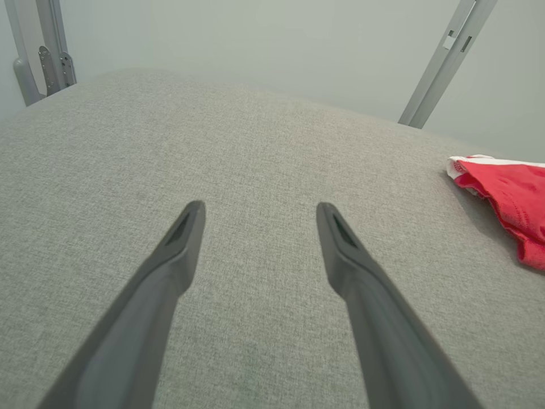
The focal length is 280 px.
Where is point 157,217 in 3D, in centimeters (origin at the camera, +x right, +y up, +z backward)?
(-8.6, -0.9, -20.2)

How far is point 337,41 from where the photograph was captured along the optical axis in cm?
65.9

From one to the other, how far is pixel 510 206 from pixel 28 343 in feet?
1.209

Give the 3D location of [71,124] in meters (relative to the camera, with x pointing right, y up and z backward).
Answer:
(-0.209, 0.083, -0.265)

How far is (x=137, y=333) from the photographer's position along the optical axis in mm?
61

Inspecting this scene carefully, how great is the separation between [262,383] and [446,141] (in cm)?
44.5

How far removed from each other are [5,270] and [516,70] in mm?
975

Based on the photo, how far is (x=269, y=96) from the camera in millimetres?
425

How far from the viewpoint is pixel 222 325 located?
6.44 inches

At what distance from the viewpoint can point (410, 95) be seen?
0.727 meters

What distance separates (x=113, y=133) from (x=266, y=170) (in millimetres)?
159

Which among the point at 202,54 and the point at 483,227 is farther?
the point at 202,54

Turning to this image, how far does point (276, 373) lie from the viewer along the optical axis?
0.156 metres

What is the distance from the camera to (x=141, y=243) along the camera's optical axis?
184 mm

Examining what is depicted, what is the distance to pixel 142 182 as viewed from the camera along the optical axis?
22.2cm

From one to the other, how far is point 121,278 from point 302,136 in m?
0.247

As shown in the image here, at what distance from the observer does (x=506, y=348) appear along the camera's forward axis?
194mm

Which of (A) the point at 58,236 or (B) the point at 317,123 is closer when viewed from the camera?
(A) the point at 58,236

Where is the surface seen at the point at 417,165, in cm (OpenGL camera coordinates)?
(17.3, 4.7, -34.2)

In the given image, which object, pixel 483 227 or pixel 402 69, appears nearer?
pixel 483 227

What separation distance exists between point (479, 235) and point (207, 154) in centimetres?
26.6

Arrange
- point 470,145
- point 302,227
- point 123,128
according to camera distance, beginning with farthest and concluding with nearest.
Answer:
point 470,145 → point 123,128 → point 302,227

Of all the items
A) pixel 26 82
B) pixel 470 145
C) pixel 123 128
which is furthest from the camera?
pixel 26 82
